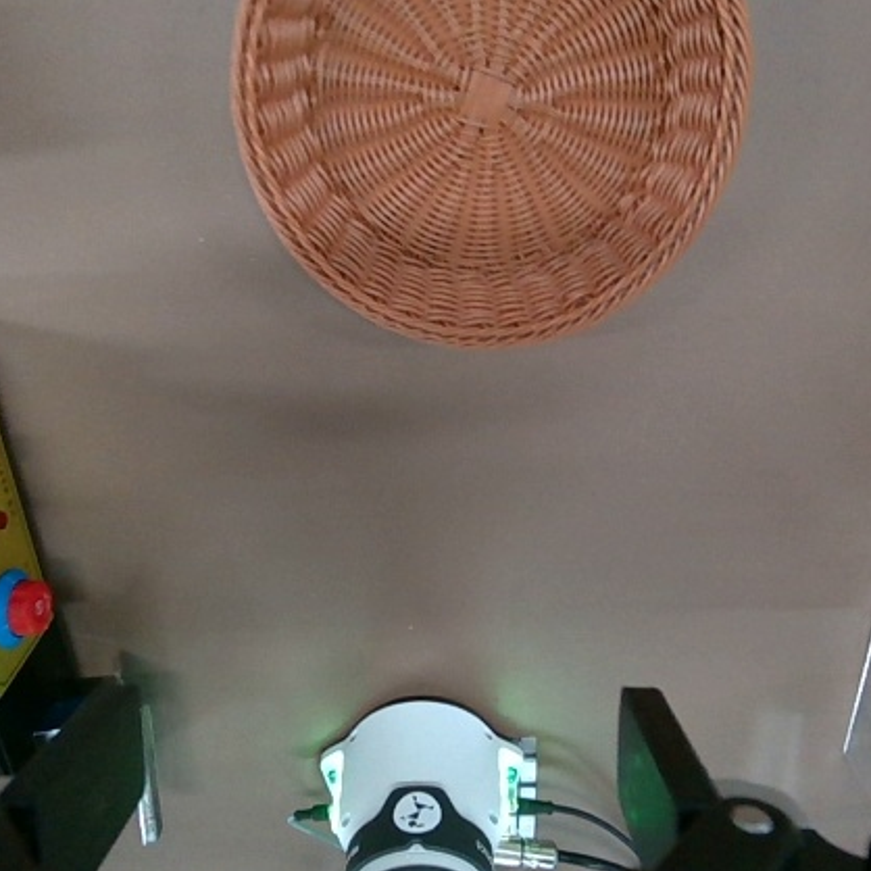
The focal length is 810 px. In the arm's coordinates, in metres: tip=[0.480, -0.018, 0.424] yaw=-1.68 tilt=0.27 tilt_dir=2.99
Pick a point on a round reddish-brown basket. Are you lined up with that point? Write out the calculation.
Round reddish-brown basket: at (490, 117)
Spot straight below the gripper: (431, 259)
Offset right in the picture ~ 0.038 m
Offset up in the picture ~ 0.088 m
Picture right, in the arm's axes = (cos(yaw), sin(yaw)) = (cos(-1.68), sin(-1.68)) = (-0.109, -0.994)
Picture up, in the arm's axes = (-sin(yaw), cos(yaw)) = (0.994, -0.109)
Move = offset right * picture right + offset up * picture up = 0.038 * (-0.109, -0.994) + 0.088 * (0.994, -0.109) = (0.083, -0.047) m
Target = tip + move = (0.480, -0.018) + (0.083, -0.047) = (0.563, -0.065) m
Distance to move = sqrt(0.083**2 + (-0.047)**2) = 0.095 m
Lined up (within 0.02 m)? 0.095 >= 0.02, so no
